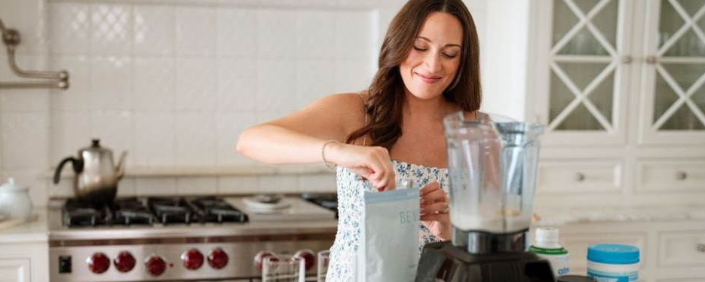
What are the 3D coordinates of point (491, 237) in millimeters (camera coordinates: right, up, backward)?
(186, -130, -968)

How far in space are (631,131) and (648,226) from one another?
1.21ft

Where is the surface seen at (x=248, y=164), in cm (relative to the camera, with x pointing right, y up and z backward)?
(-43, -10, -295)

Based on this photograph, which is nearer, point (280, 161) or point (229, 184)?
point (280, 161)

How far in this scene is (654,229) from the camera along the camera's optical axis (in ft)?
9.06

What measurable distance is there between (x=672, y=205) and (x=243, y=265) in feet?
5.64

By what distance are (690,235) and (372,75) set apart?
140 cm

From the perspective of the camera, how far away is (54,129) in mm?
2787

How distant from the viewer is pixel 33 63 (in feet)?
8.89

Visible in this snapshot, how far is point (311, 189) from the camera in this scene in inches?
119

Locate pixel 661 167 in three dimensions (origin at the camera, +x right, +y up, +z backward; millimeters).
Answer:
(1224, -103, -2861)

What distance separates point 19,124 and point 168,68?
60 cm

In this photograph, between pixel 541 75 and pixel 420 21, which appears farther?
pixel 541 75

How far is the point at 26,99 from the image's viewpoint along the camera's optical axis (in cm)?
272

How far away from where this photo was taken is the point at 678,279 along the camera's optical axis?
2.80m

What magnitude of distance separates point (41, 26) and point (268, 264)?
72.4 inches

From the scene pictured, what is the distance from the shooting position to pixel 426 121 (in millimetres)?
1681

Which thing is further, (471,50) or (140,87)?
(140,87)

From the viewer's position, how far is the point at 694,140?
2856 mm

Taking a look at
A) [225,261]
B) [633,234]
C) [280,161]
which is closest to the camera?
[280,161]

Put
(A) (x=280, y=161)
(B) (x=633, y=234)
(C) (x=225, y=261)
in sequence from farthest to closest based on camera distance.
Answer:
(B) (x=633, y=234)
(C) (x=225, y=261)
(A) (x=280, y=161)

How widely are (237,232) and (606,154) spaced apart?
4.79 feet

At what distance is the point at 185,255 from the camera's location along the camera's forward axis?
7.48 feet
